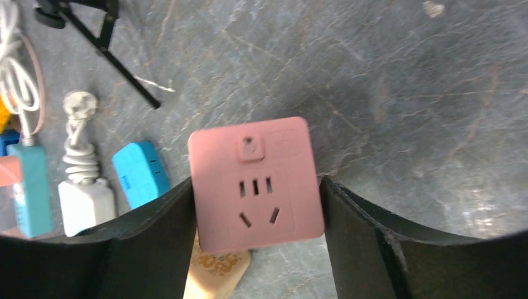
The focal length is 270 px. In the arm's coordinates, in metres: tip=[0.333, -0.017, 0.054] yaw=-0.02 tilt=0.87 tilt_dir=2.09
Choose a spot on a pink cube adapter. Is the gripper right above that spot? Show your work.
Pink cube adapter: at (249, 156)
Where the gripper would land: (259, 180)
Gap right in the image ≈ 0.010 m (as if seen from straight overhead; perspective puts the point's pixel left of the landing spot)
Gap up in the image ≈ 0.019 m
Image right, in the arm's axes = (cos(yaw), sin(yaw)) = (cos(-0.02), sin(-0.02)) = (1.000, -0.020)
Image up, in the arm's axes = (-sin(yaw), cos(yaw)) = (0.020, 1.000)
Move = gap right * image right + gap up * image up = 0.010 * (1.000, -0.020) + 0.019 * (0.020, 1.000) = (0.010, 0.019) m
Target = tip + move = (0.333, -0.017) + (0.010, 0.019) = (0.343, 0.002) m
Length of the move = sqrt(0.010^2 + 0.019^2) = 0.021 m
Lined up (within 0.02 m)? 0.021 >= 0.02, so no
